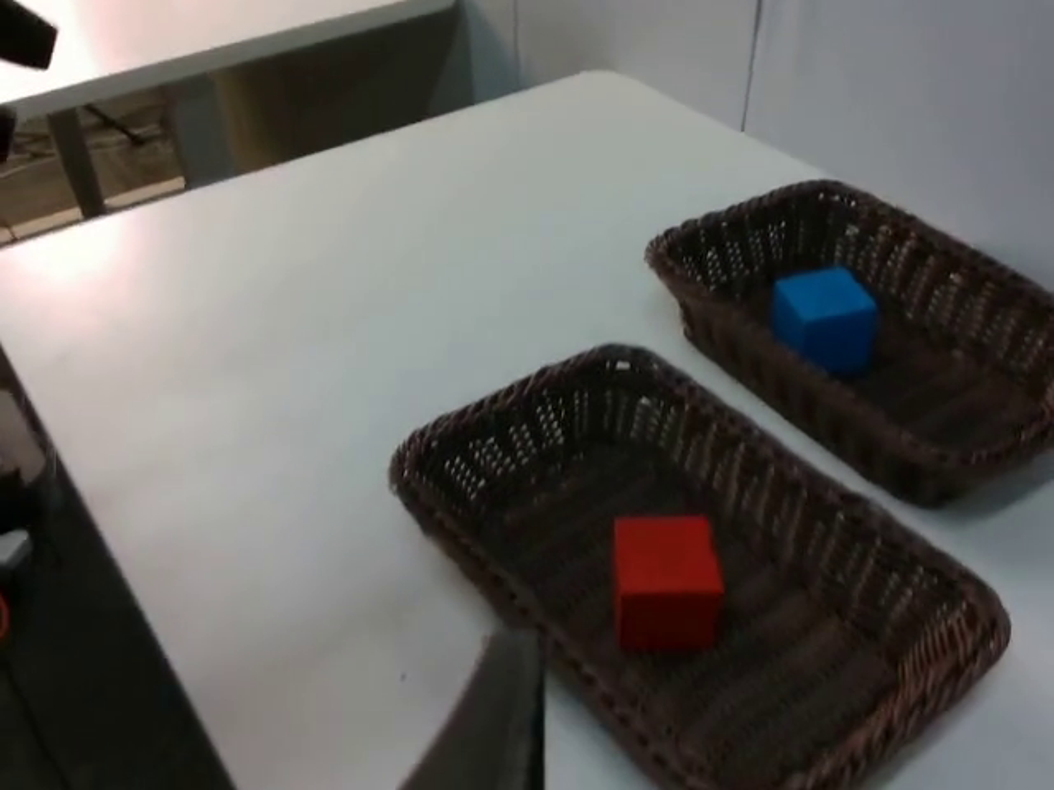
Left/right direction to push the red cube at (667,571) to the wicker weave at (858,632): right.
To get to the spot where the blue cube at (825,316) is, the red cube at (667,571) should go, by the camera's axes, 0.123 metres right, 0.142 metres up and 0.152 metres forward.
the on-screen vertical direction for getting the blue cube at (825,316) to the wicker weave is down
